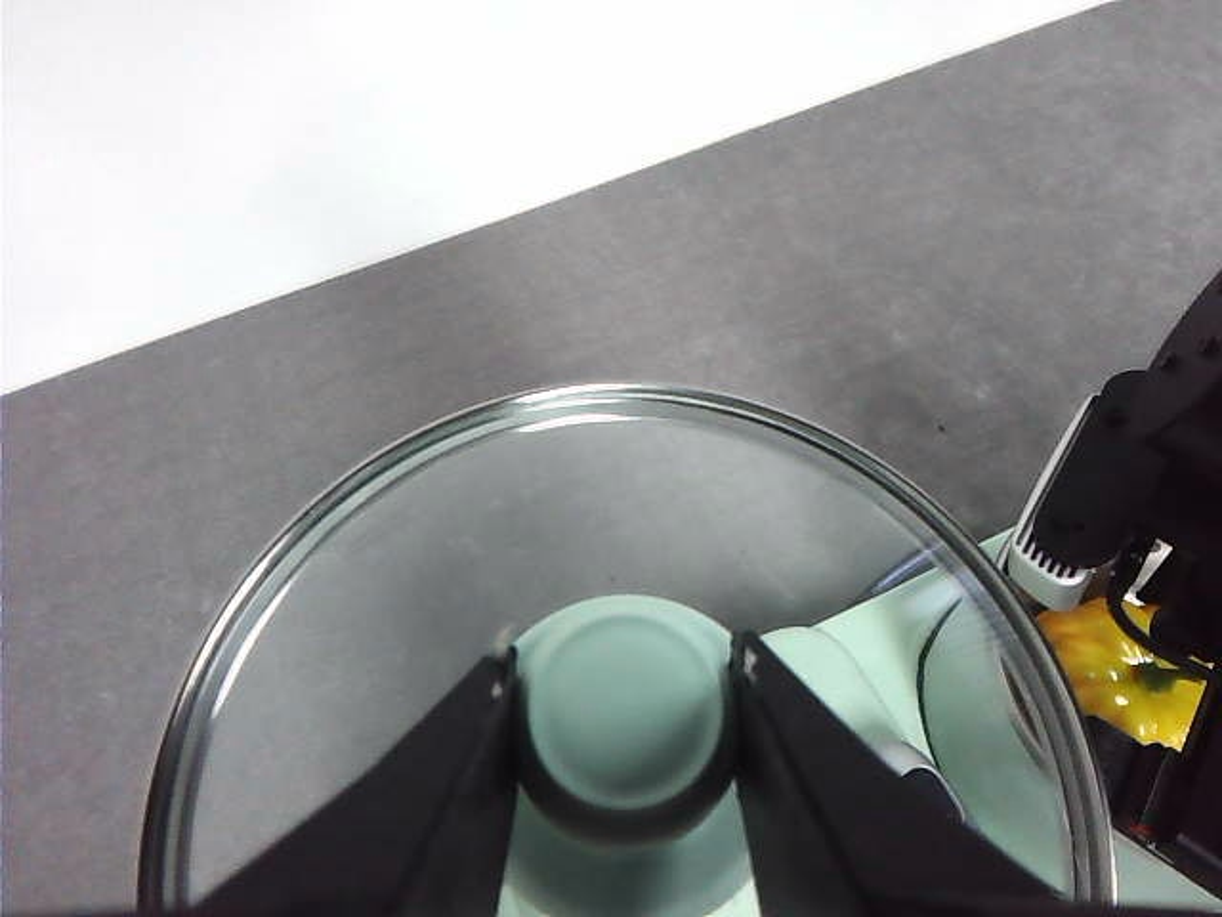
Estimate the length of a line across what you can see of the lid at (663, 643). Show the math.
Physical span: about 15.4 cm
Edges: (205, 646), (1040, 641)
Span in the image = sqrt((1040 - 205)^2 + (646 - 641)^2) = 835 px
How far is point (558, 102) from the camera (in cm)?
57.5
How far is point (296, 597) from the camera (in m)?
0.17
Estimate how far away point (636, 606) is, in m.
0.12
